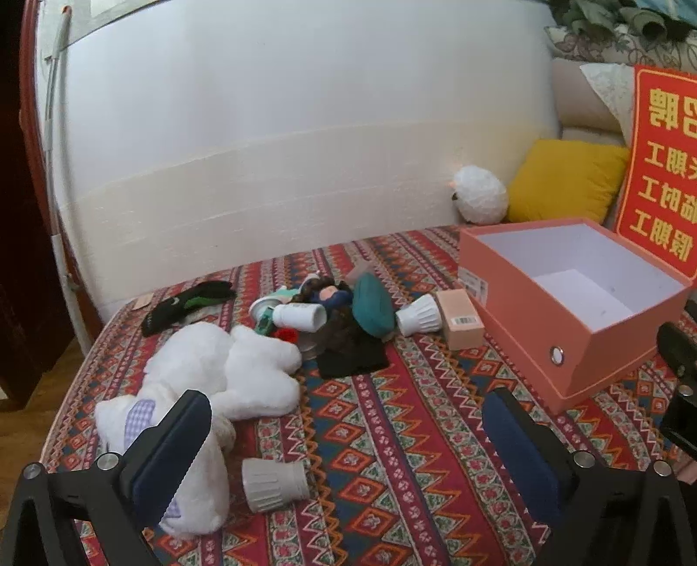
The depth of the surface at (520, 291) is 389mm.
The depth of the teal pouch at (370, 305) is 477mm.
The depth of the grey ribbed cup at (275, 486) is 262mm.
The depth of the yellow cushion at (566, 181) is 733mm.
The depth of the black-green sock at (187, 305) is 592mm.
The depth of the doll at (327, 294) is 520mm.
